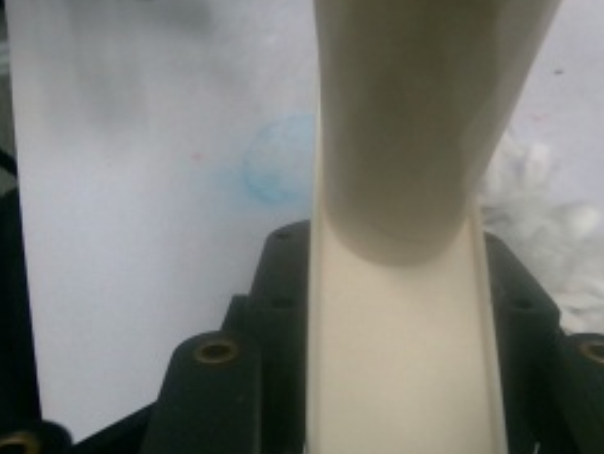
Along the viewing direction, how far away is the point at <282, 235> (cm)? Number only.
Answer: 10.5
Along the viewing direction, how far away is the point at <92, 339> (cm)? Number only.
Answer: 17.7
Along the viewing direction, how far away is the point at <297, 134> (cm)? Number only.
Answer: 21.5
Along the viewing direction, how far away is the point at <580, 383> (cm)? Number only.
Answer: 6.3
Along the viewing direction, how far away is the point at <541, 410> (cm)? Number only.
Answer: 7.3
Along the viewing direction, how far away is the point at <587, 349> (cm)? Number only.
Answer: 7.0
